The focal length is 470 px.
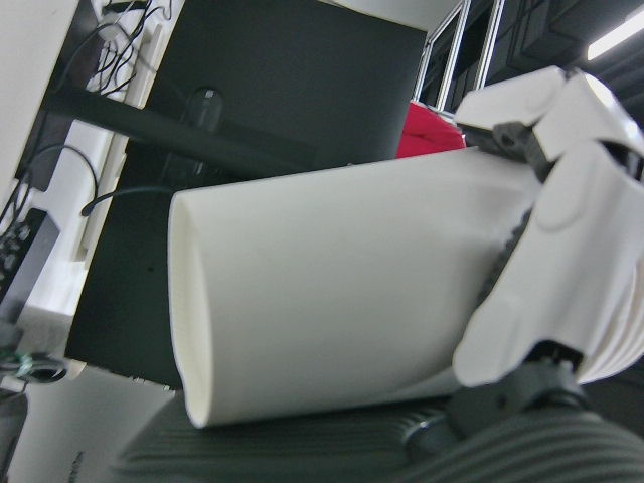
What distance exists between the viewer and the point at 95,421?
0.714 meters

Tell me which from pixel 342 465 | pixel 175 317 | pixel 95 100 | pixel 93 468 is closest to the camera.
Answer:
pixel 342 465

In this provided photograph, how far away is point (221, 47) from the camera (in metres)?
0.597

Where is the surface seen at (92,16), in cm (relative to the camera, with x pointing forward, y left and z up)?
(52.7, 26.2, 25.9)

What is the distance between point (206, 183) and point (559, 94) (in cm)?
51.0

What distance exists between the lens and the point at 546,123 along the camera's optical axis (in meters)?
0.096

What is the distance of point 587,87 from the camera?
0.306 feet

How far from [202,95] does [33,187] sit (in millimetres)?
231

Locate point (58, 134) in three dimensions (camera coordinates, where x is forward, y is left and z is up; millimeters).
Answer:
(569, 323, 135)

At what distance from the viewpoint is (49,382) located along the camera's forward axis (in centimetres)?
54.8

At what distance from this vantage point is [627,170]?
86 mm

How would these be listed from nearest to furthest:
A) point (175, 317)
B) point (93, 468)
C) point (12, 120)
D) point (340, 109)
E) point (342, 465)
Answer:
point (342, 465) < point (175, 317) < point (12, 120) < point (340, 109) < point (93, 468)

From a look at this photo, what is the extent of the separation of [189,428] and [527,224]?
0.272ft

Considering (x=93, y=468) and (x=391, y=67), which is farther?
(x=93, y=468)

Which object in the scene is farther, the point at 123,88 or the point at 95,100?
the point at 123,88

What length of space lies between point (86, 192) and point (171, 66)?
283 millimetres

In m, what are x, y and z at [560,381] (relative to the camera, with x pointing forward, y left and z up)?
(0.078, -0.040, -0.023)

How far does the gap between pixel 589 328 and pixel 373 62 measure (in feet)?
1.920

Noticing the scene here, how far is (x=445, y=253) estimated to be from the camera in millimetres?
103

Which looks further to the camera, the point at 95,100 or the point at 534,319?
the point at 95,100

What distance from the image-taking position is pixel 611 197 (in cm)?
8.2

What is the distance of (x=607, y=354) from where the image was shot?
0.343ft
